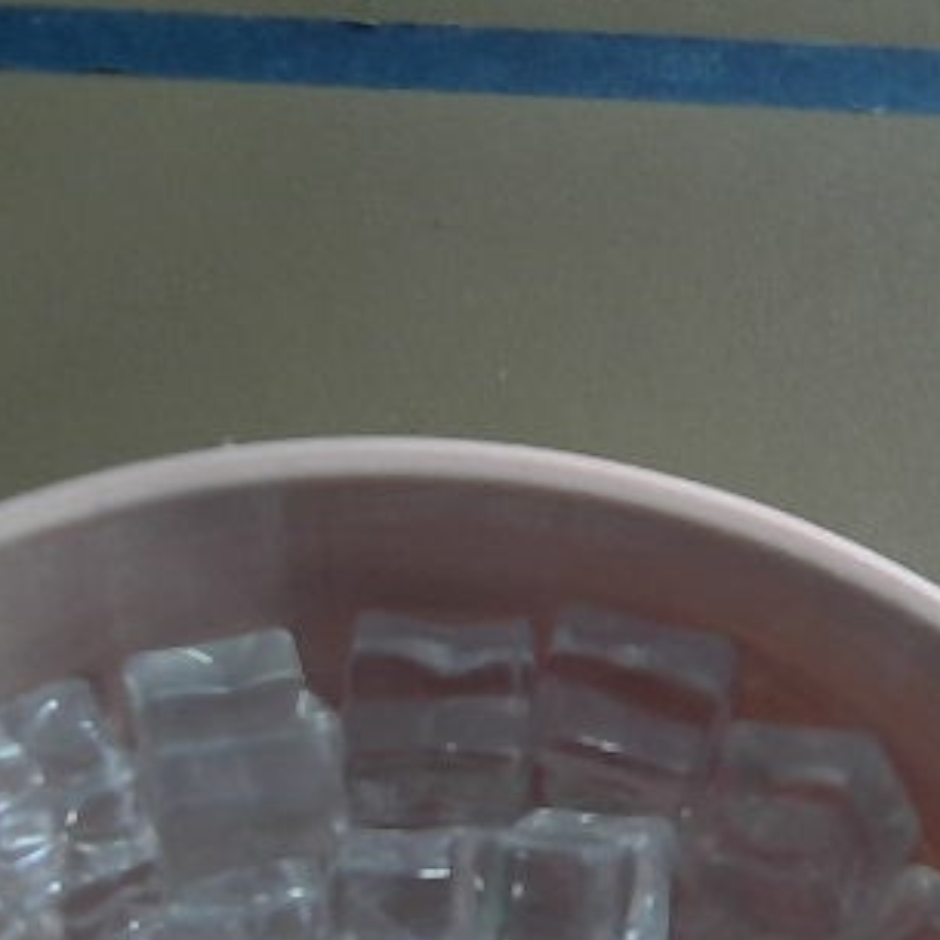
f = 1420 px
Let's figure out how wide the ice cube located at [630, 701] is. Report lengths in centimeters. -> 2.3 centimeters
